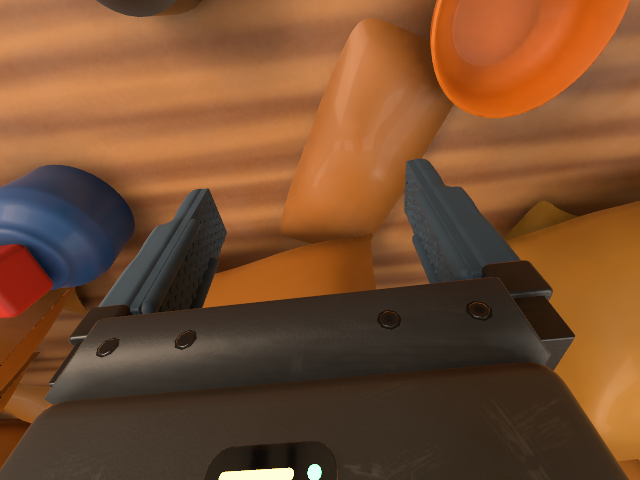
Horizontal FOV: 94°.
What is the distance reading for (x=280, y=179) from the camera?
1.020ft

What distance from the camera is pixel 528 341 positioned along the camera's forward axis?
0.054m

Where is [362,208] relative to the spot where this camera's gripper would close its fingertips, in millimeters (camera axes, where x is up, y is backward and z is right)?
(11, -153, 48)

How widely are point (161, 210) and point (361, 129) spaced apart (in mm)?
232

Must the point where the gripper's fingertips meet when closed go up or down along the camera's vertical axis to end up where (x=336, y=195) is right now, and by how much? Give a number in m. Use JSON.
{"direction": "up", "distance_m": 0.023}

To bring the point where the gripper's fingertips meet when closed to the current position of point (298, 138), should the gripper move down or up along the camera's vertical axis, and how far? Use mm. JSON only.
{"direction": "up", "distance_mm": 76}

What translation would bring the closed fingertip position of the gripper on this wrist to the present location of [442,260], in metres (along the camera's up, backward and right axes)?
(-0.028, 0.049, 0.047)

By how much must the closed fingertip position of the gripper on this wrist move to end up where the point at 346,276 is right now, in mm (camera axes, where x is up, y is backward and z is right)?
(-53, -117, 29)

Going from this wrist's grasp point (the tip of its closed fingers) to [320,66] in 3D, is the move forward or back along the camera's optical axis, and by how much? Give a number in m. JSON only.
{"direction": "forward", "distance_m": 0.097}

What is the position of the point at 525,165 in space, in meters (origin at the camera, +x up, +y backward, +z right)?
(0.075, -0.304, 0.208)

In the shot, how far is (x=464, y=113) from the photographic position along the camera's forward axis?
0.273 meters

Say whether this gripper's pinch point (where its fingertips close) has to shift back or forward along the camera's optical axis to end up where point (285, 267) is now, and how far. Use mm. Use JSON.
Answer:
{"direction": "forward", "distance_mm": 136}

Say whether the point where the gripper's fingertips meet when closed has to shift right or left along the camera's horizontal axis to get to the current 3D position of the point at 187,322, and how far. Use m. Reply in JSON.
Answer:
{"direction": "left", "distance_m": 0.025}

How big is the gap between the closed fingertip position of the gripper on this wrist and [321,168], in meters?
0.142

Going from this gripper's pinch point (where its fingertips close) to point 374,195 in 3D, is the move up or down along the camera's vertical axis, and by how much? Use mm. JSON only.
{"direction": "up", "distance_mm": 23}

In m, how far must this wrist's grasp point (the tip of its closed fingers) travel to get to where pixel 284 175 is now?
0.166

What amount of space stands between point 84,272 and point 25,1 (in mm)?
217

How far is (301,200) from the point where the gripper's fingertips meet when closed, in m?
0.161

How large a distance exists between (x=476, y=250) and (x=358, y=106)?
20.0cm

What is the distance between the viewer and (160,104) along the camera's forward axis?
265mm
